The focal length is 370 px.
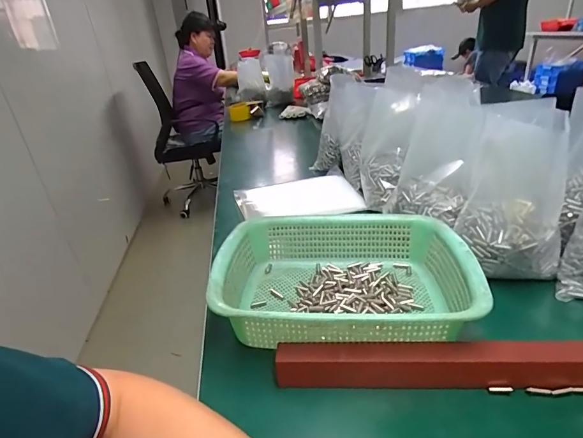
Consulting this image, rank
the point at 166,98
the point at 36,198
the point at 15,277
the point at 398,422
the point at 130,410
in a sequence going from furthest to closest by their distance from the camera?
the point at 166,98, the point at 15,277, the point at 36,198, the point at 398,422, the point at 130,410

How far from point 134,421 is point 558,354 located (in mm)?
382

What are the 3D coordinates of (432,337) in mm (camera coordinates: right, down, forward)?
(142, 119, 371)

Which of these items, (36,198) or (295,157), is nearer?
(36,198)

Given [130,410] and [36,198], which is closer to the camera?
[130,410]

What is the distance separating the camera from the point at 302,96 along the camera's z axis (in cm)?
163.1

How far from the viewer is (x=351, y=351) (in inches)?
14.63

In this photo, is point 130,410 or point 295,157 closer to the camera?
point 130,410

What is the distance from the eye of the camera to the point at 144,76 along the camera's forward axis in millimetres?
1915

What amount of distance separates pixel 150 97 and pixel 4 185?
3.165 feet

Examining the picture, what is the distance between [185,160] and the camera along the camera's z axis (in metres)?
2.36

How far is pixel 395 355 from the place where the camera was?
362 mm

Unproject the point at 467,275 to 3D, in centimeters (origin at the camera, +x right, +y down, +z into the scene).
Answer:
(19.4, 6.2, 40.6)

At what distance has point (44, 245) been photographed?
4.809 feet

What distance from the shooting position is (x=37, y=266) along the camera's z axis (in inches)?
59.59

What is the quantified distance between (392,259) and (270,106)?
4.288ft

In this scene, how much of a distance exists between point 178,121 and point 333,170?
1589 millimetres

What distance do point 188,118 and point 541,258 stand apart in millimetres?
2115

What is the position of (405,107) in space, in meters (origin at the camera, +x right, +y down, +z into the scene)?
(0.220, -0.214, 0.706)

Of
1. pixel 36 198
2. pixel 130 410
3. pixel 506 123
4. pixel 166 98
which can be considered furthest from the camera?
pixel 166 98

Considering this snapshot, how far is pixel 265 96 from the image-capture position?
1723mm

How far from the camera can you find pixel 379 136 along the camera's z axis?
701mm

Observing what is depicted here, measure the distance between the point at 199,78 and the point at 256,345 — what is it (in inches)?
81.57
